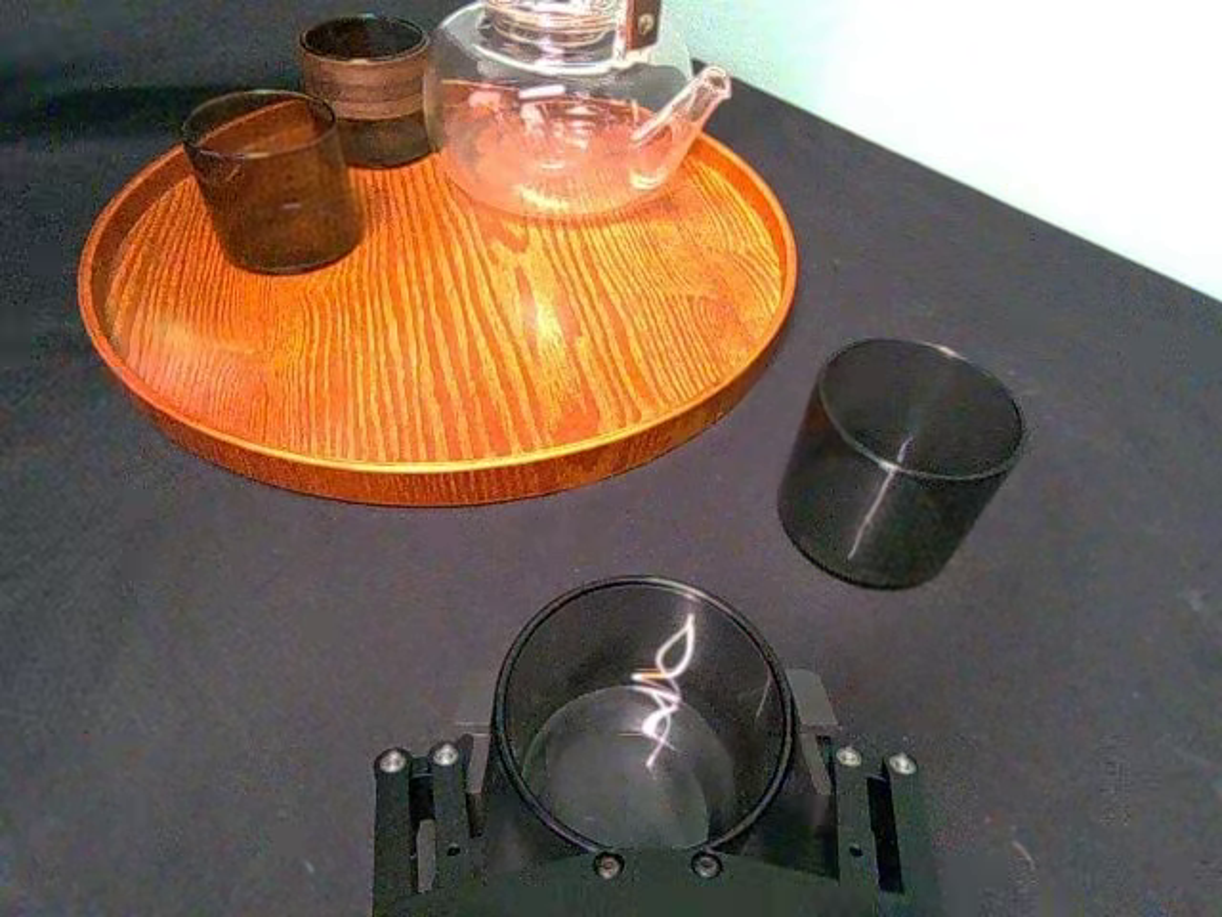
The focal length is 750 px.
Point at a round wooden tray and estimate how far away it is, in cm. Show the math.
Pixel: (478, 325)
Endpoints: (87, 330), (787, 318)
Apparent span = √((787 - 87)² + (330 - 318)²) = 700 px
Physical span ≈ 28.7 cm
Distance from the camera = focal length × physical span / apparent span = 750 × 28.7 / 700 = 30.8 cm
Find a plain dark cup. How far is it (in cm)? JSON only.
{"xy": [273, 176], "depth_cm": 31.5}
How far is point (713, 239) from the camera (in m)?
0.388
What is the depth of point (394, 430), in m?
0.288
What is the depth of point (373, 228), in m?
0.383
